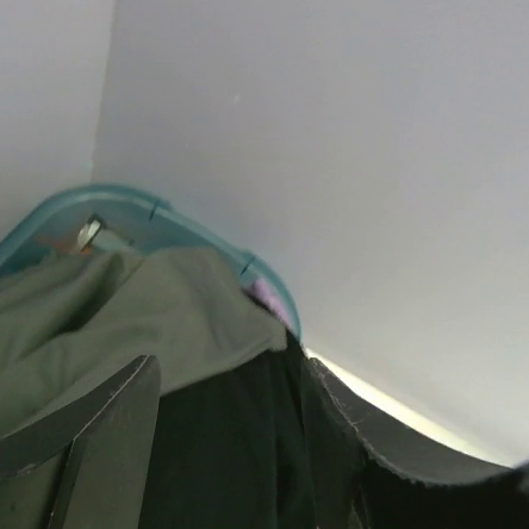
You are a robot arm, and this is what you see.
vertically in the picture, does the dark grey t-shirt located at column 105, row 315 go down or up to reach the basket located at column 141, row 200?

up

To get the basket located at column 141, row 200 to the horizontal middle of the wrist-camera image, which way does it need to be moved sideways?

right

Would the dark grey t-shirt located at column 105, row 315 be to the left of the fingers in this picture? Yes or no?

yes

